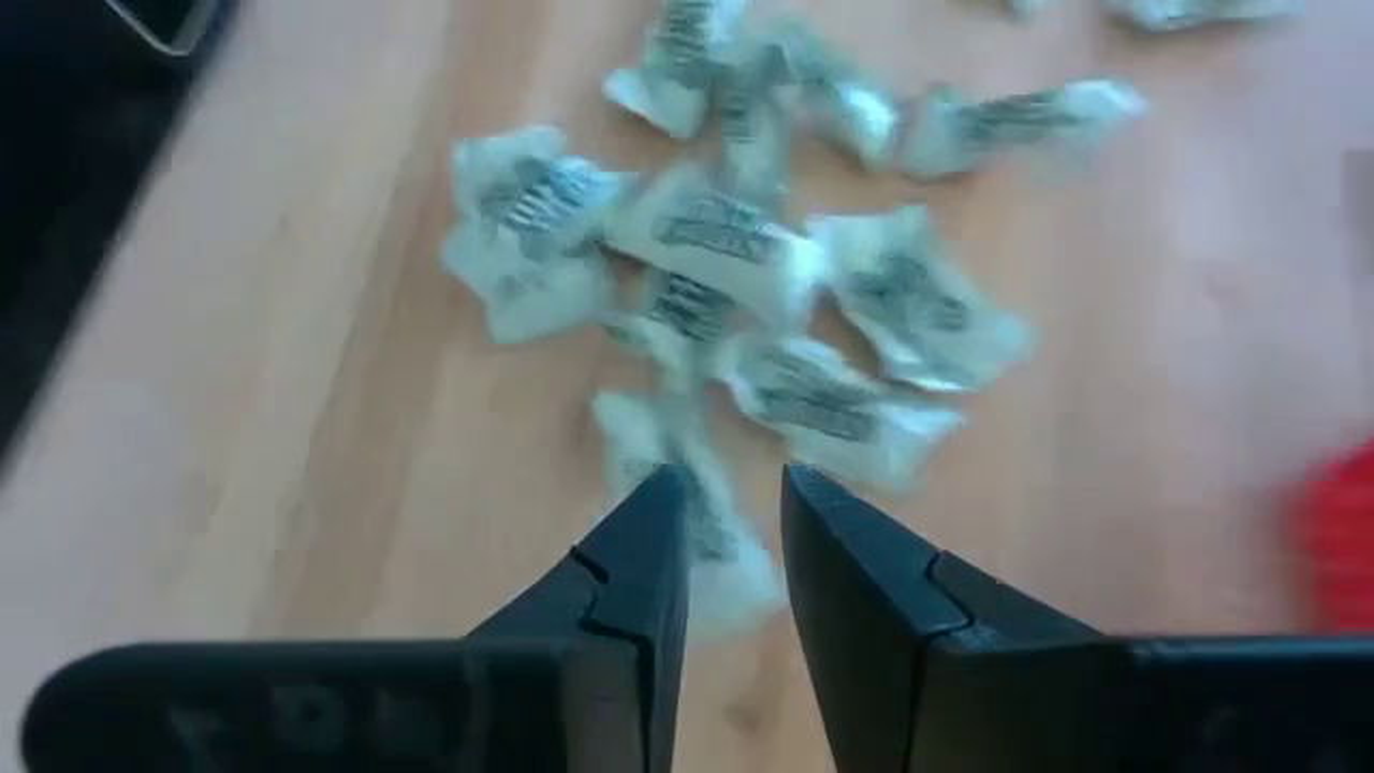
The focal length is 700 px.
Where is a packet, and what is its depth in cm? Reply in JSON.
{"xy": [947, 340], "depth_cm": 16.4}
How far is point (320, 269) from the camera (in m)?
0.178
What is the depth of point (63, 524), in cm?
15.8
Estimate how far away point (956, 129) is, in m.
0.175
